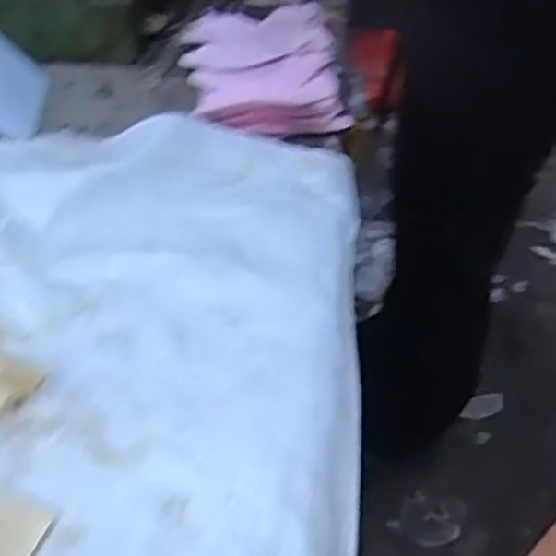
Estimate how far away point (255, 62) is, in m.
0.674
